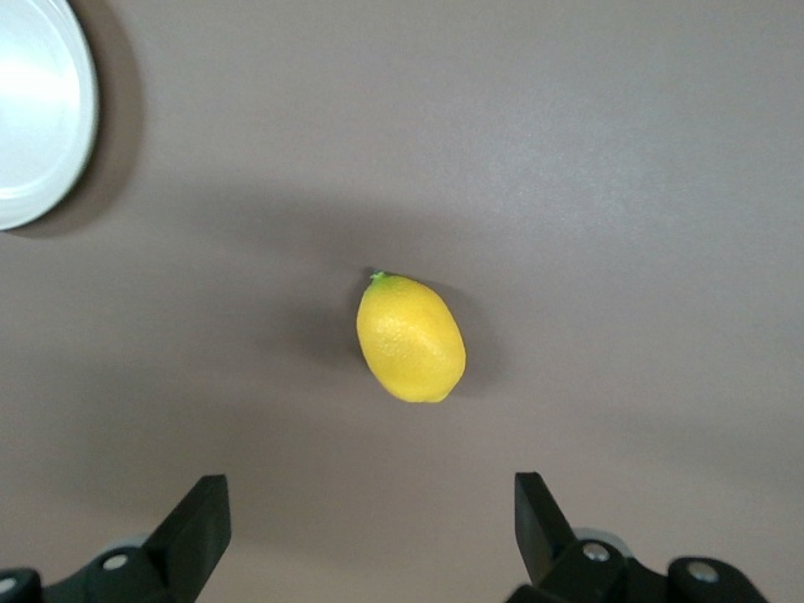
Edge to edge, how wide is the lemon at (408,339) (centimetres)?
approximately 6.2 centimetres
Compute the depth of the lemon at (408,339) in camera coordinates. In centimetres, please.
approximately 29.1 centimetres
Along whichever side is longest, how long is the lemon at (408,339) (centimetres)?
approximately 9.4 centimetres
